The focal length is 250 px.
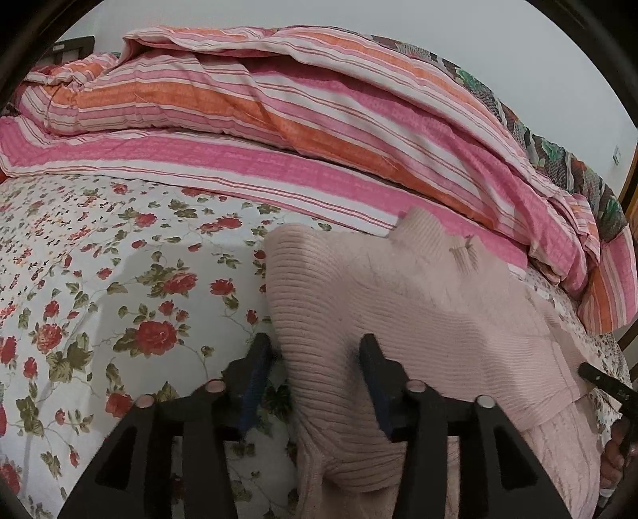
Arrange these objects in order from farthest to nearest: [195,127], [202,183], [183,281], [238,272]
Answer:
[195,127] > [202,183] > [238,272] > [183,281]

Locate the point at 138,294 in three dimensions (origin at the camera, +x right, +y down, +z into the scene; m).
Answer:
(-0.100, 0.010, 0.112)

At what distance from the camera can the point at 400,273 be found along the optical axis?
185 mm

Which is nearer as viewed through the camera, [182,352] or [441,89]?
[182,352]

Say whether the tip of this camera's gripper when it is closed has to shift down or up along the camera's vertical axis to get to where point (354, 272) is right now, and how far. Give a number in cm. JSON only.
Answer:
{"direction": "up", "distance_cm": 3.8}

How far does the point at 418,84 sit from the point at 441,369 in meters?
0.301

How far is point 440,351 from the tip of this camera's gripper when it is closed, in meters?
0.084

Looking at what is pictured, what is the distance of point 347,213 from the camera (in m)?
0.238

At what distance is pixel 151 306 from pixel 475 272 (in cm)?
29.1

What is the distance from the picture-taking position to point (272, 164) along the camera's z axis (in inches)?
10.09

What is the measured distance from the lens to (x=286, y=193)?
232mm

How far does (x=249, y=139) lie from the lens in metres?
0.278

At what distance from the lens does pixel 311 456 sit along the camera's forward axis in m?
0.074

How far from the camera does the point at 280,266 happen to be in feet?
0.430

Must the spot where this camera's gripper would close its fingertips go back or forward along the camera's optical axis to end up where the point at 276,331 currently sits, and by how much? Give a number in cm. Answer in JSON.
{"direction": "back", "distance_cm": 2.0}

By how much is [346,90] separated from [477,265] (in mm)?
251

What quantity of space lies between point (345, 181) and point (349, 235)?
10.6 cm

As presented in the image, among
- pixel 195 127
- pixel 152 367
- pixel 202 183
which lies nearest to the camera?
pixel 152 367

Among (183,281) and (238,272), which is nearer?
(183,281)

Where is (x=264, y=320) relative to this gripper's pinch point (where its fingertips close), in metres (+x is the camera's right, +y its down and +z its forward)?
(-0.027, -0.011, 0.000)

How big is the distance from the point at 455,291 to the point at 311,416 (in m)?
0.177

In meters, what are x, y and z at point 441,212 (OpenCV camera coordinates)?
(0.173, -0.088, 0.296)

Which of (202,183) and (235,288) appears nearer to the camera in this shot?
(235,288)

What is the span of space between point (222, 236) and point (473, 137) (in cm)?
32.2

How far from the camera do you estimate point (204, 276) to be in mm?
138

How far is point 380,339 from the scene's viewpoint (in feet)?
0.441

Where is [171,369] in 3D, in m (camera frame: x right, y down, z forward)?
(-0.066, 0.042, 0.092)
